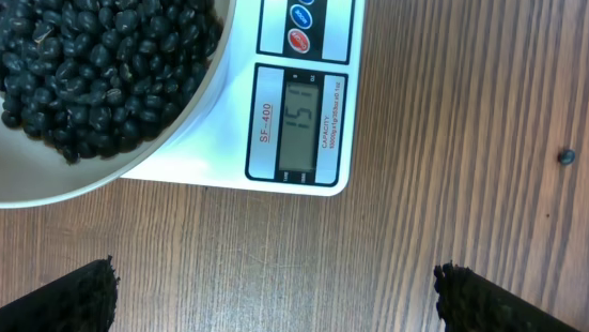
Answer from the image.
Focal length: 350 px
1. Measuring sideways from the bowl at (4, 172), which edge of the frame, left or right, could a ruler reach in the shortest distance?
Left
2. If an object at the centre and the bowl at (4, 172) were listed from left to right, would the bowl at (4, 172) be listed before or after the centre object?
Before
